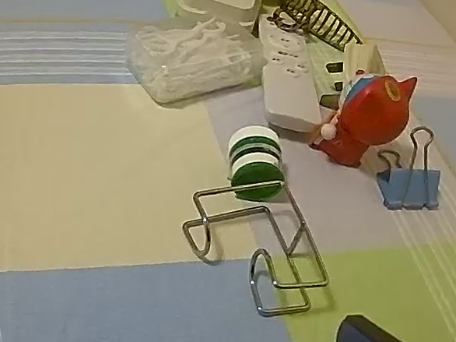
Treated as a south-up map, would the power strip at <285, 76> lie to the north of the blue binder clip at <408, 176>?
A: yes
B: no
B

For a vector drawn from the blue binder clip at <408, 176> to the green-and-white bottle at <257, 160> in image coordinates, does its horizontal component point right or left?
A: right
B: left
B

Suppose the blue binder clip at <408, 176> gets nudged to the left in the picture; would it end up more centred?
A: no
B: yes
B

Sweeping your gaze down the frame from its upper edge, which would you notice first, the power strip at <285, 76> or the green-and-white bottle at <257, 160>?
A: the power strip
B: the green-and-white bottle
A

